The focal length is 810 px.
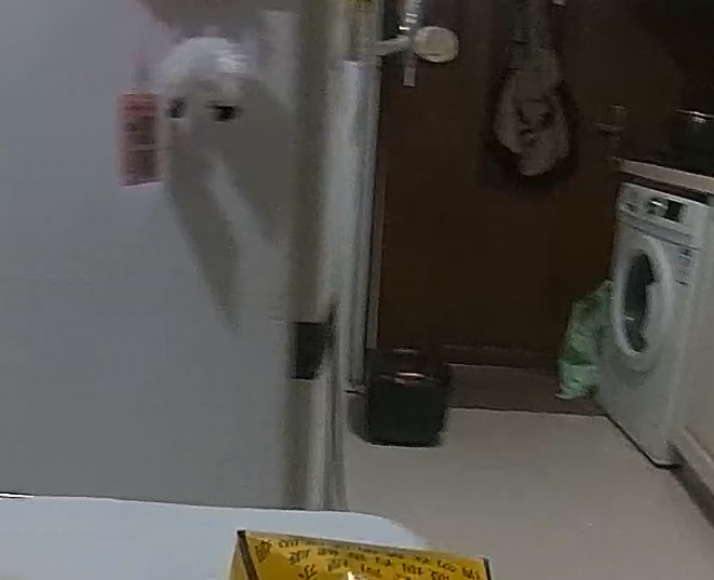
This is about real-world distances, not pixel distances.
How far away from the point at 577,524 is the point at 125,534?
181.8 cm

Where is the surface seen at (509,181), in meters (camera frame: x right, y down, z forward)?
(0.568, -0.424, 3.012)

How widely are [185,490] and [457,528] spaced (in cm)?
111.7

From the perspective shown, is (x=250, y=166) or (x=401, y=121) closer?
(x=250, y=166)

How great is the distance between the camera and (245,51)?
87.4cm

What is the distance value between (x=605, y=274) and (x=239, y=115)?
97.10 inches

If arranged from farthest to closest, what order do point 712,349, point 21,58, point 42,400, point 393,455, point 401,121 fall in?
point 401,121 > point 393,455 > point 712,349 > point 42,400 > point 21,58

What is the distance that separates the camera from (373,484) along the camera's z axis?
2.154 metres

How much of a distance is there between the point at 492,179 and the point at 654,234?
28.37 inches

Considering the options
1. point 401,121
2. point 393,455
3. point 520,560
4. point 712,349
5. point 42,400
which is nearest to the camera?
point 42,400

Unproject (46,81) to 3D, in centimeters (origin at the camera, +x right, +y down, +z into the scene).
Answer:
(-34.9, -25.8, 87.0)

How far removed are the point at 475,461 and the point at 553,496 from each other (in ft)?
0.937

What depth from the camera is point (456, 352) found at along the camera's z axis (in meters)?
3.142

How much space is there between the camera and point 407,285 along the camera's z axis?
306.1cm

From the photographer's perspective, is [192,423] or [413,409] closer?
[192,423]

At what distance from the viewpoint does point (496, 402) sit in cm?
283.6

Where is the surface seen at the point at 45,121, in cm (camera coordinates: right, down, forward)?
(-35.3, -21.1, 88.0)

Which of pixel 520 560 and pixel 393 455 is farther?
pixel 393 455

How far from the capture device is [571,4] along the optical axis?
114.26 inches

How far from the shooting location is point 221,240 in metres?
0.918

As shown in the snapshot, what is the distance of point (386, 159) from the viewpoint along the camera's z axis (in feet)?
9.731

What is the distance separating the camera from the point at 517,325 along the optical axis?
10.263 ft

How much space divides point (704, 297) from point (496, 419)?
0.875m
